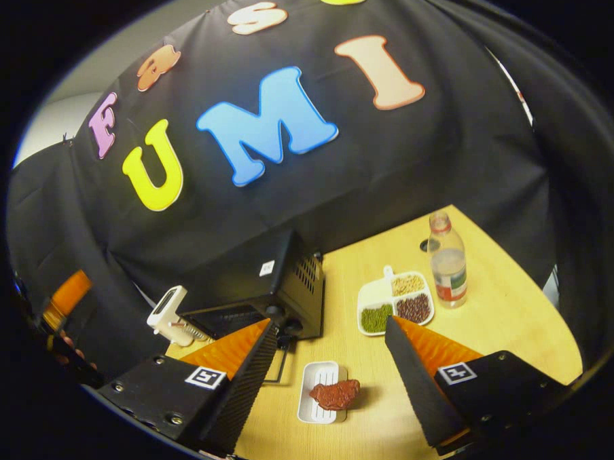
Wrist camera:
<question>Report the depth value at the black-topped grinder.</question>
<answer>I'd need a view that shows the black-topped grinder, and this one doesn't.</answer>
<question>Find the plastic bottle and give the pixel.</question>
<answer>(449, 266)</answer>
